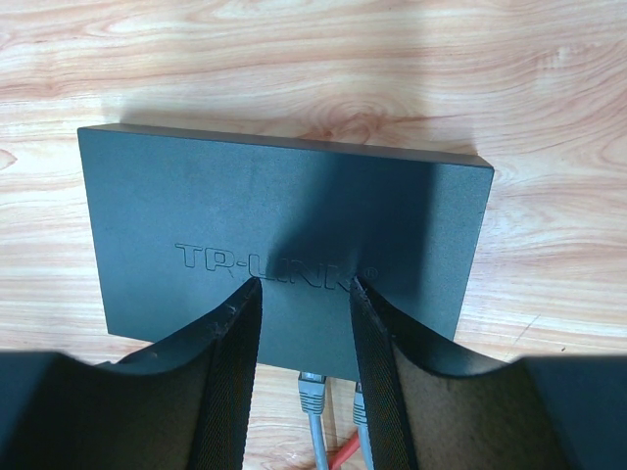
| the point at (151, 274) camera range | 16.6 centimetres |
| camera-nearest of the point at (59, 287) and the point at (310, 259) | the point at (310, 259) |
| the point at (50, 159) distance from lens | 18.6 centimetres |
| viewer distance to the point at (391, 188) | 13.2 centimetres |
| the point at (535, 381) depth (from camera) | 3.4 centimetres |
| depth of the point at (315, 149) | 13.5 centimetres |
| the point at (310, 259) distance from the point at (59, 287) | 15.9 centimetres |
